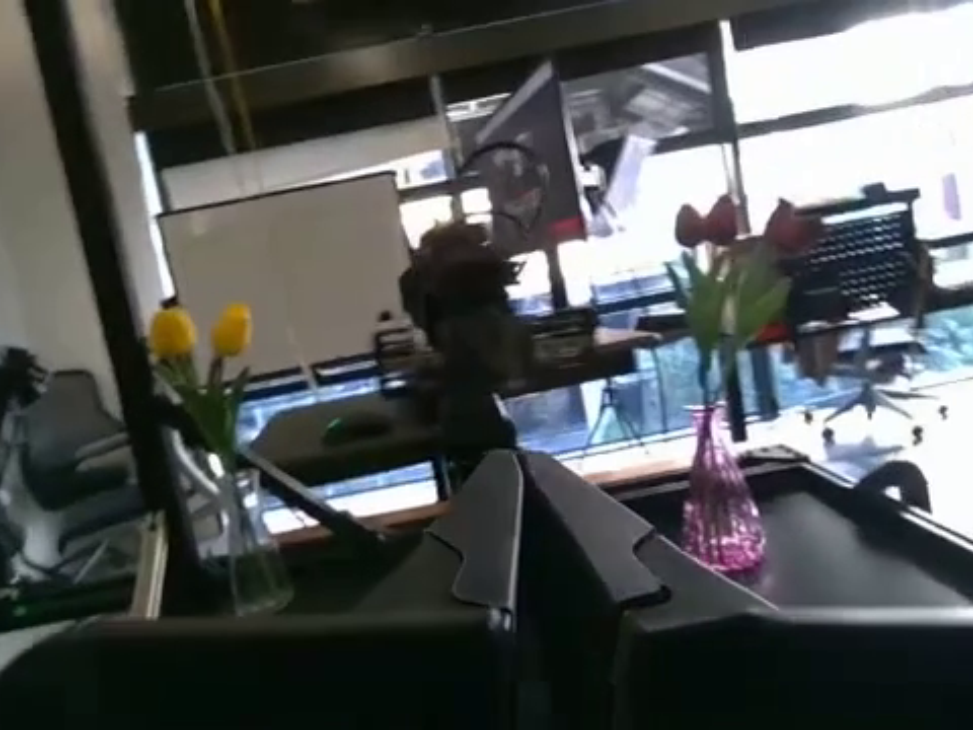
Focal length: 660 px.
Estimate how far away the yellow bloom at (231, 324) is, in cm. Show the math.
Physical size ~ 4.5 cm
Edge pixels: (231, 305), (231, 355)
Size in the image = 355 - 305 = 50 px
Distance = focal length * physical size / size in the image = 660 * 4.5 / 50 = 59.4 cm
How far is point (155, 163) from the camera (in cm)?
364.0
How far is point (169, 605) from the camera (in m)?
0.742
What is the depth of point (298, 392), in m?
3.453
